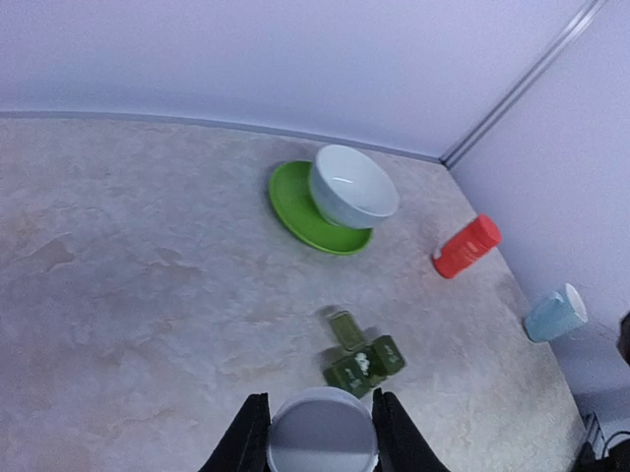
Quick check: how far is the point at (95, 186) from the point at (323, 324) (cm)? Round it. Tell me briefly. The distance separating the point at (95, 186) and the point at (323, 324) is roughly 28 cm.
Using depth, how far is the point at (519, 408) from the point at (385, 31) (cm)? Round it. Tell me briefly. The real-world distance between the point at (519, 408) and the point at (385, 31) is approximately 62 cm.
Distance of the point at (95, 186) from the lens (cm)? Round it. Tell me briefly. Relative to the camera, the point at (95, 186) sits at a depth of 31 cm.
